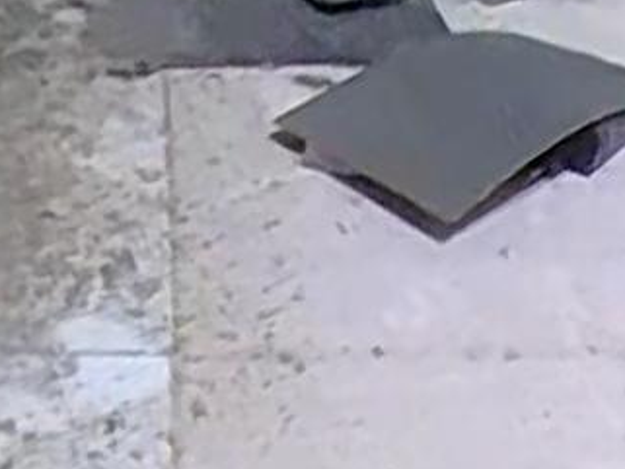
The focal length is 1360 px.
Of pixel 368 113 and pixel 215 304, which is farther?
pixel 368 113

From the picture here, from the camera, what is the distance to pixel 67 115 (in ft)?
2.629

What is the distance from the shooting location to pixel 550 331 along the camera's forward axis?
2.197 ft

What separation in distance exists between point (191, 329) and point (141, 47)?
29.0 cm

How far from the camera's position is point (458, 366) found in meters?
0.639

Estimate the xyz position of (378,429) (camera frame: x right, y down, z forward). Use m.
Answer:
(0.029, 0.086, 0.601)

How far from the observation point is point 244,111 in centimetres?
82.6

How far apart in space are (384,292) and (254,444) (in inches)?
4.97

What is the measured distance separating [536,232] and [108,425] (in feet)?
0.894

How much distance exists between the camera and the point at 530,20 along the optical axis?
969mm

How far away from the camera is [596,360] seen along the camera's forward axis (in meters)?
0.657

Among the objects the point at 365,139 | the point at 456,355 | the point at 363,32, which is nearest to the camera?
the point at 456,355

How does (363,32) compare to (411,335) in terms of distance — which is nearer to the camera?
(411,335)

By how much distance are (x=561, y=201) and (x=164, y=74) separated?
0.262 m

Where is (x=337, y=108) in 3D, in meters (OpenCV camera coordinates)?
(0.015, -0.076, 0.813)

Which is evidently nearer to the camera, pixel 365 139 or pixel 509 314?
pixel 509 314

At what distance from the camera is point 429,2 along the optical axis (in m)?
0.969

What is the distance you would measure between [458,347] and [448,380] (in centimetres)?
2.3

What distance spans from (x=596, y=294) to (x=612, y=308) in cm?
1.3

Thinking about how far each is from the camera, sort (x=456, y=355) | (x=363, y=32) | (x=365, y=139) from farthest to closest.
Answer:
1. (x=363, y=32)
2. (x=365, y=139)
3. (x=456, y=355)

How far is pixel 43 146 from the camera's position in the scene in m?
0.768

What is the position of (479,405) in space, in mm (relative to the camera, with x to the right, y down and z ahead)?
(76, 78, 620)

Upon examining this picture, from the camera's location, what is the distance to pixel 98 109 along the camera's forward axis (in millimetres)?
809
